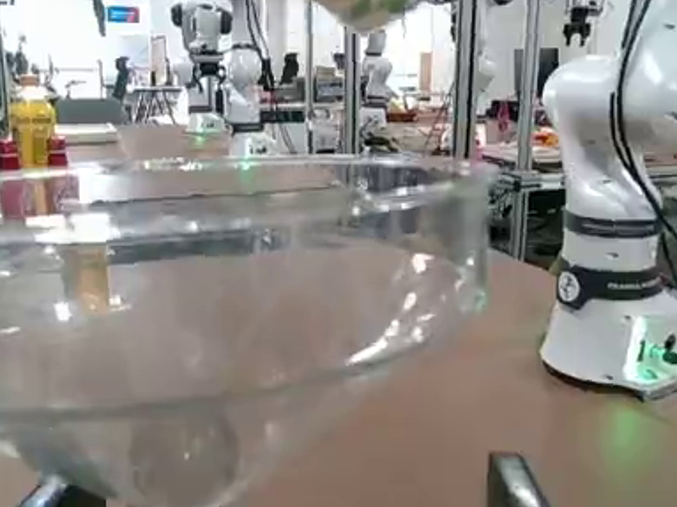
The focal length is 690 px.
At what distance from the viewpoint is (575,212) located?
2.730 feet

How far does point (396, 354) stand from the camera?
107 mm

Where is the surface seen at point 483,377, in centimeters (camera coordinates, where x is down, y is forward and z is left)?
(15.8, 88.0, -18.5)

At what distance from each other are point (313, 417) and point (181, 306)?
3.1 centimetres

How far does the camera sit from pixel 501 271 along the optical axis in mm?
1314

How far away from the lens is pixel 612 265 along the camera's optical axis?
819mm

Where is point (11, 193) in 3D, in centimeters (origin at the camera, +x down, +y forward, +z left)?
(-1.8, 20.6, 9.9)

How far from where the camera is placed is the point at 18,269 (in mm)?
88

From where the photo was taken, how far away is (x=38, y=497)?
116 millimetres

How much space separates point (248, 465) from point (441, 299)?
41mm

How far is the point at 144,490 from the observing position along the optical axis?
0.352ft

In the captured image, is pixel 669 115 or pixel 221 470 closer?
pixel 221 470

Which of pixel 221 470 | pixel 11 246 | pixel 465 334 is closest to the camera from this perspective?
pixel 11 246

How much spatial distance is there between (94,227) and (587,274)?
0.815 m

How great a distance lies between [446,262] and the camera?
4.45 inches

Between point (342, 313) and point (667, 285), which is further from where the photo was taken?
point (667, 285)

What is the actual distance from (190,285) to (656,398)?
84.4cm

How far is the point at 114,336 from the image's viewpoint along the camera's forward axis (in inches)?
3.53

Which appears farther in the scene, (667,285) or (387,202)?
(667,285)

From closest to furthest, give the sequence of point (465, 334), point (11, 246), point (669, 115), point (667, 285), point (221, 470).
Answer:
point (11, 246), point (221, 470), point (669, 115), point (667, 285), point (465, 334)

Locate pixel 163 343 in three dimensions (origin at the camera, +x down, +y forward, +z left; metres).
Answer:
(0.012, 0.091, 0.023)

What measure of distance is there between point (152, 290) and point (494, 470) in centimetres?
7.9
